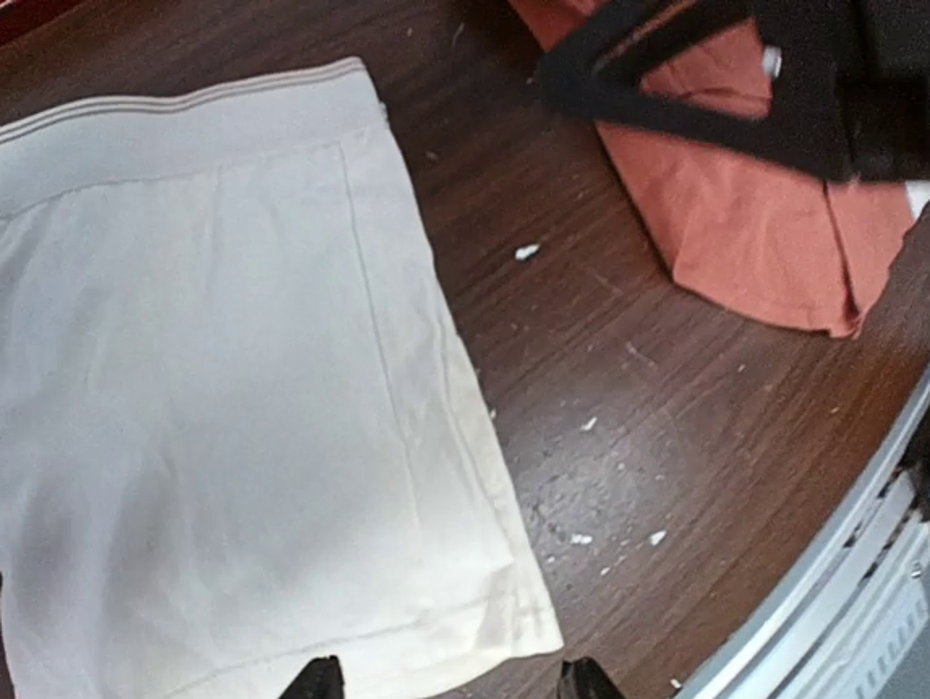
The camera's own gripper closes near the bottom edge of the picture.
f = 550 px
1. Horizontal and vertical move so the jaws point at the orange garment located at [791, 250] (millimeters)? Tell me briefly.
155 mm right and 63 mm up, roughly.
2. what's the side-to-side gap from the fingers to the cream fabric located at [240, 477]
(Unit: millimeters) Tell me briefly.
About 68 mm left.
3. What's the remaining forward stroke to the orange garment located at [791, 250] (millimeters)? Tell me briefly.
Around 158 mm to go.
4. Suppose you drive the end effector forward by 40 mm. Would you still come up short of the cream fabric located at [240, 477]? Answer yes or no.
yes
